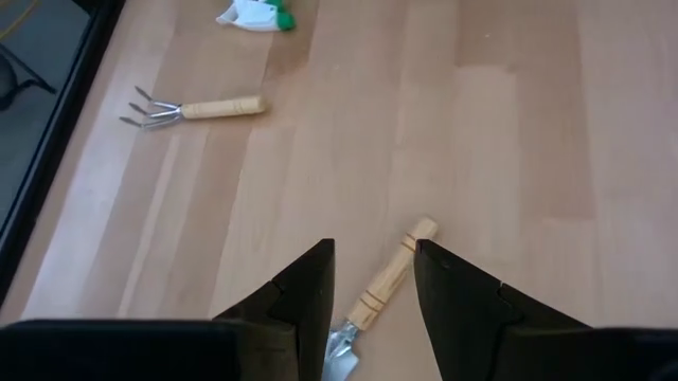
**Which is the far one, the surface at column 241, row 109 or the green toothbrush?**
I don't see any green toothbrush in this image.

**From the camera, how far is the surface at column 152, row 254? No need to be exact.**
32cm

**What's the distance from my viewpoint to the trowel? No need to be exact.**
25cm

